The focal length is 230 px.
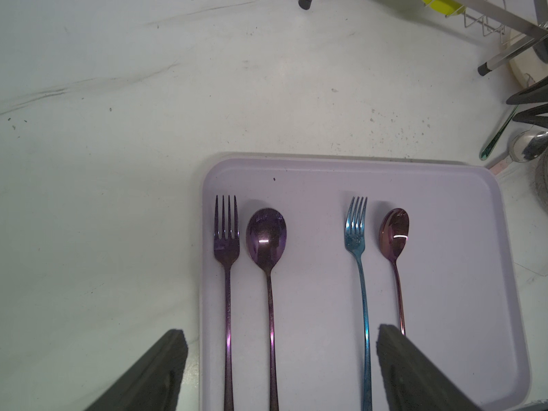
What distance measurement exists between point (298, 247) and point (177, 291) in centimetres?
12.0

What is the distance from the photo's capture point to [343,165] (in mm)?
270

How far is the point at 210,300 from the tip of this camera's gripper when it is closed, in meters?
0.126

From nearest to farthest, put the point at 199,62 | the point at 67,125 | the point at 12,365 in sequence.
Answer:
the point at 12,365 < the point at 67,125 < the point at 199,62

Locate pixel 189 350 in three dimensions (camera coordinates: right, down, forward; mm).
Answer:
(-72, 116, 195)

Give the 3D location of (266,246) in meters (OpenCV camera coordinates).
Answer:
(-0.007, 0.035, 0.212)

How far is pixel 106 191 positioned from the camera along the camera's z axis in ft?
0.643

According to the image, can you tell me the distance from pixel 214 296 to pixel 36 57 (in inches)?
10.14

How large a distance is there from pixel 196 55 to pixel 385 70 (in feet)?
0.817

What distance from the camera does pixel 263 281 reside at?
222 mm

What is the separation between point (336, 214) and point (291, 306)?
0.103 meters

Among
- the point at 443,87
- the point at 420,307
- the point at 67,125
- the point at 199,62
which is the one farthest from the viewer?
the point at 443,87

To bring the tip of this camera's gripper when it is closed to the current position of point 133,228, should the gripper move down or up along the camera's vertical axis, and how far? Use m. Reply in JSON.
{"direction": "up", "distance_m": 0.031}

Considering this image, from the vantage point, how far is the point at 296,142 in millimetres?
261

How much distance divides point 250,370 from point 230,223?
0.411ft

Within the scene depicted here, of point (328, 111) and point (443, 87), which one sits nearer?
point (328, 111)

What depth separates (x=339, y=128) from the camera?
281 mm

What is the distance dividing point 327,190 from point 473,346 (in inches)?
9.91

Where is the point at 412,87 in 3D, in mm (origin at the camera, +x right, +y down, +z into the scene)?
(195, -155, 331)

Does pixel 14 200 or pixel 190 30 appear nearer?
pixel 14 200

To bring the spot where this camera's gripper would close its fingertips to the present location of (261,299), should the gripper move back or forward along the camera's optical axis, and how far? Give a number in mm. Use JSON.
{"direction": "forward", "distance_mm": 123}

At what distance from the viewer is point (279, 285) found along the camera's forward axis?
0.226 m

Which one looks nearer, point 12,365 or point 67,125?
point 12,365

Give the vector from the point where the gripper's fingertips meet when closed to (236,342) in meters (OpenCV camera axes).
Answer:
(-0.030, 0.066, 0.111)

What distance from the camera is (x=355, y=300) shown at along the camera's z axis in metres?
0.248

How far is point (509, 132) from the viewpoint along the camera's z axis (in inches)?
14.92

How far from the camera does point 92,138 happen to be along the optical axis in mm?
200
